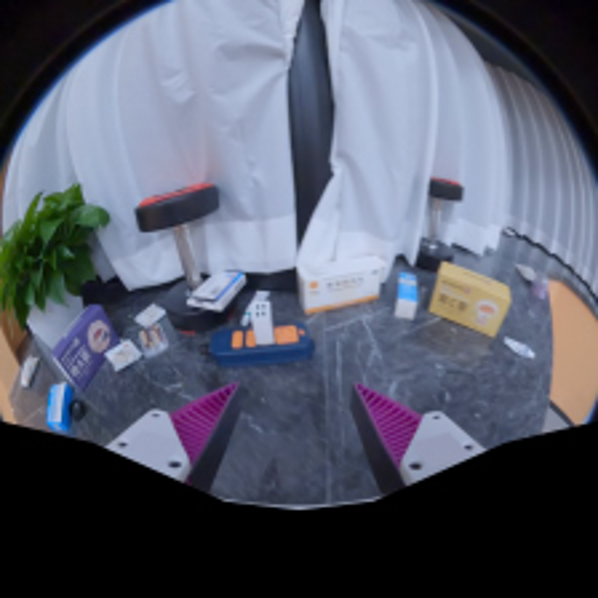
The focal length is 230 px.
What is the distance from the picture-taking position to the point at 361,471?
20.8 cm

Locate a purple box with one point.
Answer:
(84,343)

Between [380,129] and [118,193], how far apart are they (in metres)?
0.55

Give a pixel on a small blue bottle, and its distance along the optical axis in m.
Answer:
[407, 294], 0.437 m

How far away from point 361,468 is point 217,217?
504 mm

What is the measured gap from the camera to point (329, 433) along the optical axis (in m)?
0.26

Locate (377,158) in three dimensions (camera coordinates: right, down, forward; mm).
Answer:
(150, -267, 371)

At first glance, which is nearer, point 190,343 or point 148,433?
point 148,433

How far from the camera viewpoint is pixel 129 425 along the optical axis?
0.24 meters

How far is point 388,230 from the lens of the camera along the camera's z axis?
45.2 cm

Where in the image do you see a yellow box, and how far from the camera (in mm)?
(473,297), 360 mm

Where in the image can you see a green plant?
(46, 249)

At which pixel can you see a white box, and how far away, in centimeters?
(340, 289), 46.0 centimeters

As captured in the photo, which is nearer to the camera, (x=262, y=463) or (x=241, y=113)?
(x=262, y=463)

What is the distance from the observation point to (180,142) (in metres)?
0.32

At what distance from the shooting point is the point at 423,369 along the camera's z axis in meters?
0.33

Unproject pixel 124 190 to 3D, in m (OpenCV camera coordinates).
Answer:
(-0.370, -0.227, 0.344)

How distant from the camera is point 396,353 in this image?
14.40 inches

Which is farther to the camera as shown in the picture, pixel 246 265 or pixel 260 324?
pixel 246 265

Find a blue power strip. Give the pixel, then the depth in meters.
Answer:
(262, 345), 0.361 meters

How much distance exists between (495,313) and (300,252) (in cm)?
42.4

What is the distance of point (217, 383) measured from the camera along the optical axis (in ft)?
1.10

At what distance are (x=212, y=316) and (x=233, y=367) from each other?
0.12 meters
